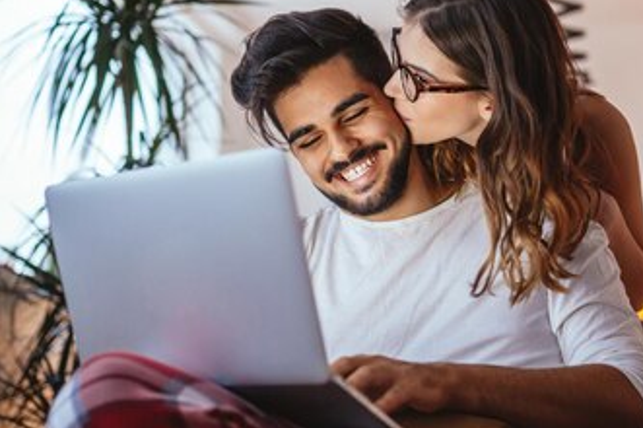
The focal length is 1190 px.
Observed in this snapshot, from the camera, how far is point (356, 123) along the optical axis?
6.46 ft

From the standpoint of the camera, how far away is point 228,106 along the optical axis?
23.2ft

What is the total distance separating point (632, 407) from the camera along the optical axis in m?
1.41

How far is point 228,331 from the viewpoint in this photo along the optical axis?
3.87ft

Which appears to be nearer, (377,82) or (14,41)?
(377,82)

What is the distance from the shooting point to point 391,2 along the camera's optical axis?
265 inches

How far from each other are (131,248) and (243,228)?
0.52 ft

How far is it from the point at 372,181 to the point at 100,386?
89 cm

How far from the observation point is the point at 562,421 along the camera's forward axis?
54.2 inches

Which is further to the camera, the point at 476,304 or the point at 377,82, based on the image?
the point at 377,82

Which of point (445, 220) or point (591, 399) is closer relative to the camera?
point (591, 399)

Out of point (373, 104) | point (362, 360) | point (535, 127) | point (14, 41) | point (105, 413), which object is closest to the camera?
point (105, 413)

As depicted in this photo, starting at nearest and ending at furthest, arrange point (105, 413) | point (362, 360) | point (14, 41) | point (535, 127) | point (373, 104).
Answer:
1. point (105, 413)
2. point (362, 360)
3. point (535, 127)
4. point (373, 104)
5. point (14, 41)

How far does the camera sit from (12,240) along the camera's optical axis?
14.0ft

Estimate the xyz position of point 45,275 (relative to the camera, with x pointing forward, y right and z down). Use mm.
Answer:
(3242, -741, 163)

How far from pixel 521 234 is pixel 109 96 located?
208cm

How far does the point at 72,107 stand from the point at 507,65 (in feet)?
6.46

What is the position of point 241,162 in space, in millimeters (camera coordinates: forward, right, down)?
(1130, -75, -49)

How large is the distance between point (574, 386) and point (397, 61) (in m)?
0.61

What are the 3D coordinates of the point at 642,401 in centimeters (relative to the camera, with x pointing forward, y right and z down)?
(142, 38, 22)

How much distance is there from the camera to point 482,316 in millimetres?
1611

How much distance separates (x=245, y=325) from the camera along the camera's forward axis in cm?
116

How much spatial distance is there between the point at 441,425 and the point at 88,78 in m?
2.34
